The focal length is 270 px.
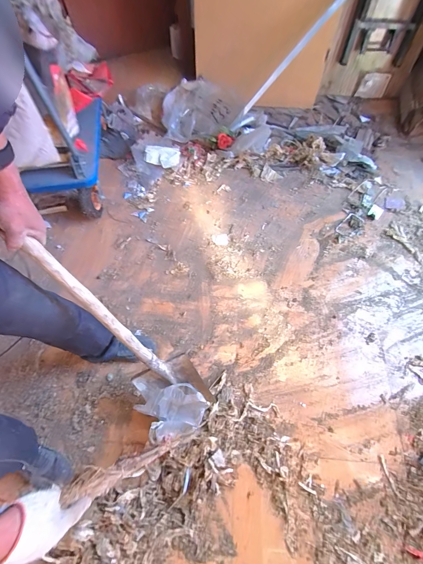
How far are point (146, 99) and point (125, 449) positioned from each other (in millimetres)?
1899

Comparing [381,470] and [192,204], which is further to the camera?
[192,204]

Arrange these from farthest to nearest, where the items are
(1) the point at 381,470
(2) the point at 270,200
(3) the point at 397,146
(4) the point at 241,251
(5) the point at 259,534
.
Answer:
(3) the point at 397,146, (2) the point at 270,200, (4) the point at 241,251, (1) the point at 381,470, (5) the point at 259,534

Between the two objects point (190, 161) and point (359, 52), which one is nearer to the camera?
point (190, 161)

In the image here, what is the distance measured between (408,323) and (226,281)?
2.629 feet

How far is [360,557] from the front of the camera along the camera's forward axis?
2.627 feet

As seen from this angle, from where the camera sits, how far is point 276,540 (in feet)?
2.682

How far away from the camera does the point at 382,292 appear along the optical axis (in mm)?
1236

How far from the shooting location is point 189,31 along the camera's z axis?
5.617 feet

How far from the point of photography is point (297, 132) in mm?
1691

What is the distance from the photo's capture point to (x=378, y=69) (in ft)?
6.200

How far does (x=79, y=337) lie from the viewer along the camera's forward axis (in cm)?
75.5

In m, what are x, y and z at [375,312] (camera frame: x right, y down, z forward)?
(0.717, 0.135, 1.189)

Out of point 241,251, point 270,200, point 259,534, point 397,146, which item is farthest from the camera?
point 397,146

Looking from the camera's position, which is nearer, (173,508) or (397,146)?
(173,508)

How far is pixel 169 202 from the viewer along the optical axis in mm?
1447

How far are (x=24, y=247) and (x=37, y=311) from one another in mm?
159

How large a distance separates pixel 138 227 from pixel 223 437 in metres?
1.027

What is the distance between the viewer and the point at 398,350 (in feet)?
3.634

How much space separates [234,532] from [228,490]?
0.107 meters

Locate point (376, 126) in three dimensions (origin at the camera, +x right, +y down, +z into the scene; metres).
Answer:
(1.073, -1.007, 1.787)

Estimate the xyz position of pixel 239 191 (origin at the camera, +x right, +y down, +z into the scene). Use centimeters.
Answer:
(15.4, -50.4, 150.4)

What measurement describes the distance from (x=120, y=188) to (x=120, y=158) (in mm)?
216
